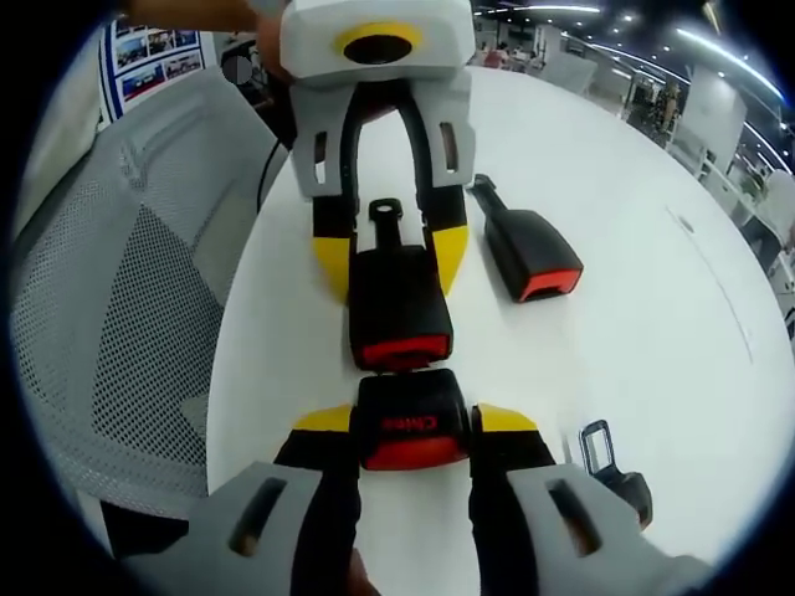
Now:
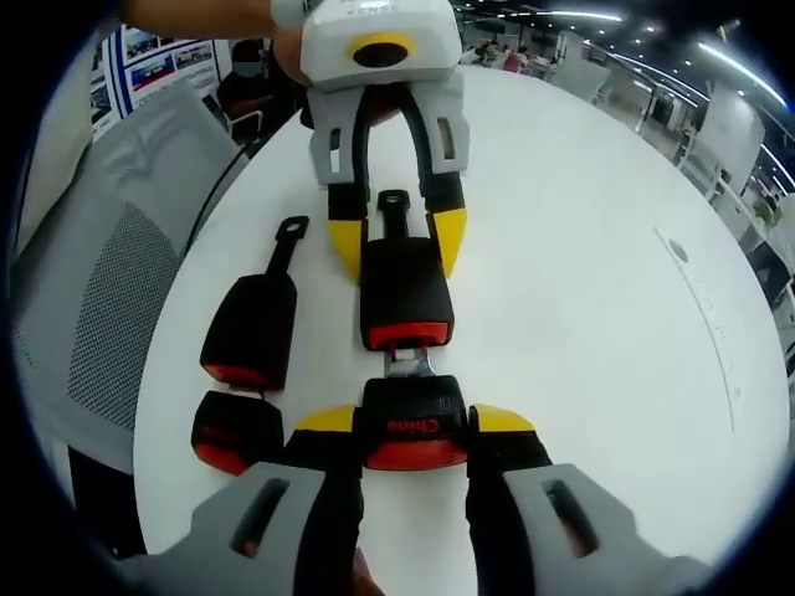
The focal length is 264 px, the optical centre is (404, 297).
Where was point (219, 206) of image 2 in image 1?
[274, 189]
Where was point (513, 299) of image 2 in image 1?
[591, 260]
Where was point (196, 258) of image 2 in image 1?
[265, 239]
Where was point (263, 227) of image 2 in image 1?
hidden
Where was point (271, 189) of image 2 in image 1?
hidden
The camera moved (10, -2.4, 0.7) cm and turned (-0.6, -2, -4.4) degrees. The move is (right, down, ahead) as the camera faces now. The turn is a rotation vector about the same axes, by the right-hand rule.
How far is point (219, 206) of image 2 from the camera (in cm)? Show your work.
In image 1: (274, 189)
Lens distortion: too large to triangulate
Depth ≈ 25.5 cm
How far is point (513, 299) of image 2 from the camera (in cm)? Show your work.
In image 1: (591, 260)
Lens distortion: too large to triangulate
Depth ≈ 18.0 cm
